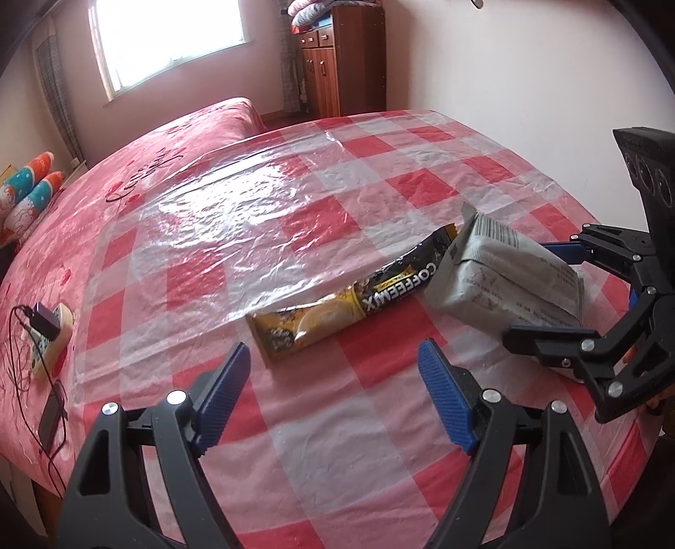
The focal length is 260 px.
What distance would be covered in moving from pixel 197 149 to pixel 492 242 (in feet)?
2.49

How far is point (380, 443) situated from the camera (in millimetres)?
110

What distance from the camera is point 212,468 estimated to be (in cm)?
10.3

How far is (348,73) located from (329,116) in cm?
41.0

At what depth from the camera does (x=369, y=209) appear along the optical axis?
0.22 meters

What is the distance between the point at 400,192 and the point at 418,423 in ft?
0.64

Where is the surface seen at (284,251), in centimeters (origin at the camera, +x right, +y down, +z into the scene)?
(-3.9, -1.9, 19.8)

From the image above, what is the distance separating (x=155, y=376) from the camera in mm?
139

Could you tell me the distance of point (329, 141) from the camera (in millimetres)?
316

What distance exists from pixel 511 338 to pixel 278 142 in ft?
1.17

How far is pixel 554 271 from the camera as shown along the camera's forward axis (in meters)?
0.12

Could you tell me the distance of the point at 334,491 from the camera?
96mm

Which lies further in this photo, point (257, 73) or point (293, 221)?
point (257, 73)

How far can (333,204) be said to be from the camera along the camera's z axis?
0.23 meters

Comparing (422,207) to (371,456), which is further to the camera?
(422,207)

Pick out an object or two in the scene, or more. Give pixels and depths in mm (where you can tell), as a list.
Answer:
- clear plastic sheet (236, 211)
- wooden cabinet (342, 59): 1032 mm
- phone (51, 418)
- bed (51, 262)

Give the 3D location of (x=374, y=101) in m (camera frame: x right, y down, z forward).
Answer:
(0.245, -1.039, 1.281)

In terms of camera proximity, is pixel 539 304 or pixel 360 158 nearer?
pixel 539 304
